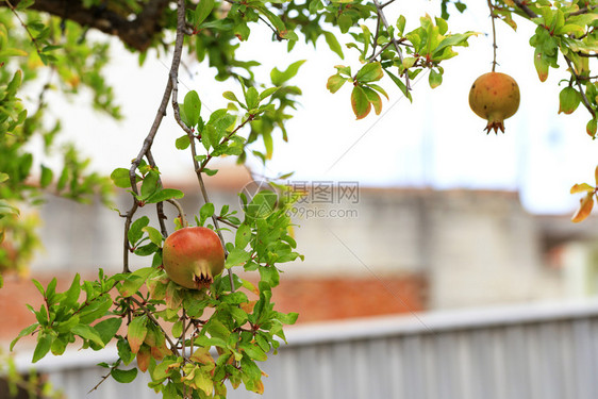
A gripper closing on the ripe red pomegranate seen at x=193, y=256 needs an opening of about 2.9 inches.
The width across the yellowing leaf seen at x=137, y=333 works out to 0.9 inches.
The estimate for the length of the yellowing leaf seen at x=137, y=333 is 1.8 inches.
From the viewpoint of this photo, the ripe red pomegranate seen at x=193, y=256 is 42.8 inches away.
